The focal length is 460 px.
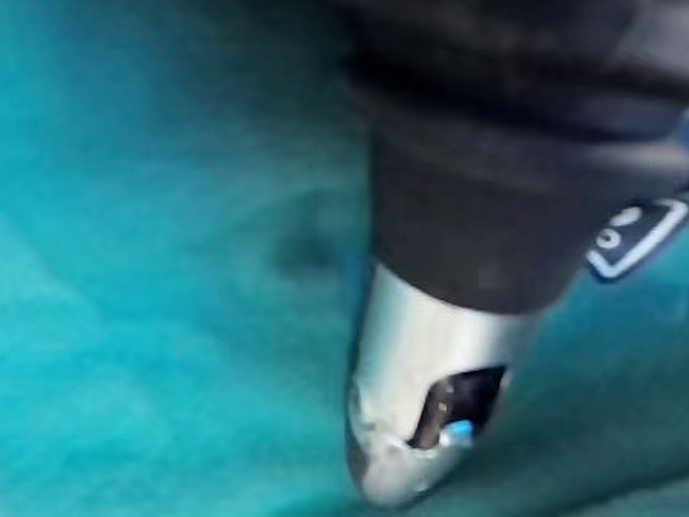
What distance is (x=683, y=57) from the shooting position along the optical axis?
4.08 inches

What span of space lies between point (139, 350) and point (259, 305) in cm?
2.3

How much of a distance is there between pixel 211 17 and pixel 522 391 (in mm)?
88

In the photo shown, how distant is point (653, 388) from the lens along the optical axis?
87 millimetres

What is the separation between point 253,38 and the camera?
0.262 feet

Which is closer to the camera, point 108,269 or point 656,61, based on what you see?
point 108,269

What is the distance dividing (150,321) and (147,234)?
0.016 metres

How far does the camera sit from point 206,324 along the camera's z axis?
8.4 cm

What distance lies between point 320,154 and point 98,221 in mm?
44

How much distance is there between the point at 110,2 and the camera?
0.075 metres

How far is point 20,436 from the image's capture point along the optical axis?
8.1cm

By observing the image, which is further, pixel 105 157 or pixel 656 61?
pixel 656 61

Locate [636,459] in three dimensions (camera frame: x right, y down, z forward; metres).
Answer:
(0.050, 0.035, 0.084)

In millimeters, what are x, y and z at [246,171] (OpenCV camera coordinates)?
(-22, -19, 100)

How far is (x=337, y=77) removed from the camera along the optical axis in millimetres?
84

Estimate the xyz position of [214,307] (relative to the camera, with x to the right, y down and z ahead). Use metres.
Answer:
(-0.024, 0.009, 0.083)

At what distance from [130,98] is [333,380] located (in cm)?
6.4

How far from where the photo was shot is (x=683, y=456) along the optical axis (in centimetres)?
8.3

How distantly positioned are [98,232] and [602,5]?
0.381ft

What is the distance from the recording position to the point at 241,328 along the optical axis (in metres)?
0.085

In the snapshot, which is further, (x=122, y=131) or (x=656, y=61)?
(x=656, y=61)
